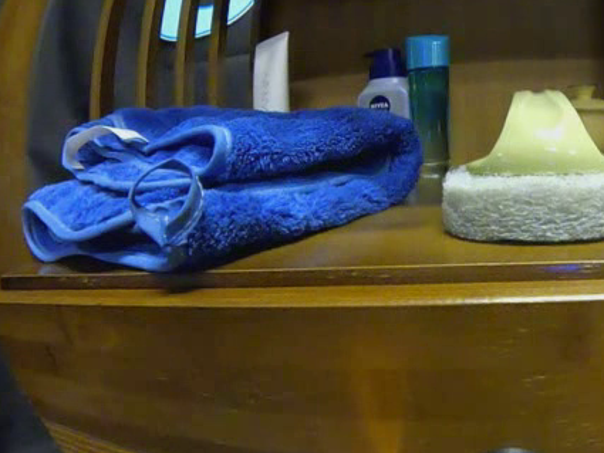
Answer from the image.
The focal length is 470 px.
Question: camera to the point at (375, 301) distance pls
[centimeters]
Answer: 11.7

Question: Which is closer: the point at (566, 368), the point at (400, 104)?
Answer: point at (566, 368)

Question: Identify the one closer to the camera: the point at (410, 443) or the point at (550, 320).
Answer: point at (550, 320)

Question: Quick check: how far is the point at (375, 301) from the point at (201, 230) (centimeters)?
Answer: 6.6

